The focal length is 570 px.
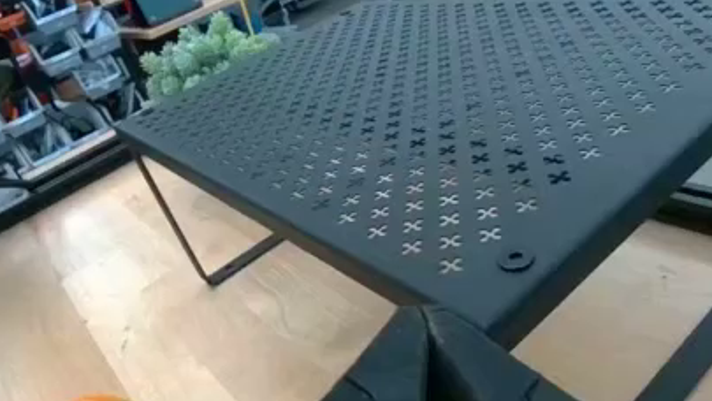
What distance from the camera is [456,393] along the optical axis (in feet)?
0.247

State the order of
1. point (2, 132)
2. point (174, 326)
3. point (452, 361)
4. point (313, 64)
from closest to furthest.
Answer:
1. point (452, 361)
2. point (313, 64)
3. point (174, 326)
4. point (2, 132)

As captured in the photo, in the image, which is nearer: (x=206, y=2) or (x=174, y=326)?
(x=174, y=326)

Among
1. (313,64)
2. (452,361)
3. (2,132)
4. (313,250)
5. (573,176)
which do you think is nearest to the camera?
(452,361)

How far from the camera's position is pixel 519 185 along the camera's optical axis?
17.3cm

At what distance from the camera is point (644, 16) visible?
0.837 ft

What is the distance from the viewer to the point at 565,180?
0.169 metres

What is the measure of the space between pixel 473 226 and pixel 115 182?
2.043 feet

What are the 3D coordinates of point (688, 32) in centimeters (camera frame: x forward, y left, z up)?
(22.7, -13.3, 6.7)

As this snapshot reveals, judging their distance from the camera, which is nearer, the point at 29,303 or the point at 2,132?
the point at 29,303

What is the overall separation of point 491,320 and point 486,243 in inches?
1.13

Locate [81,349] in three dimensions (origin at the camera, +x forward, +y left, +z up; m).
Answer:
(0.411, 0.202, -0.110)

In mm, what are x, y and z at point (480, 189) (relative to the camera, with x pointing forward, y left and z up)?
(178, -39, 3)

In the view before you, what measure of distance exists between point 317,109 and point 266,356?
0.159m

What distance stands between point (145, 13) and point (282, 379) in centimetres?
216.9

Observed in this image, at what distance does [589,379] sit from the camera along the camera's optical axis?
26.3 cm

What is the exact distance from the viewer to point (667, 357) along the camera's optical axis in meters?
0.259

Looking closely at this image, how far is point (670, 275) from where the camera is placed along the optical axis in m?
0.302

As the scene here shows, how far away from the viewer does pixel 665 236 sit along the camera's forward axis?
32.9cm

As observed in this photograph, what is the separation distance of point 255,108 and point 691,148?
8.43 inches

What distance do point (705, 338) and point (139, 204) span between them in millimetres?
531

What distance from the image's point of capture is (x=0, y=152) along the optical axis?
2.076 metres
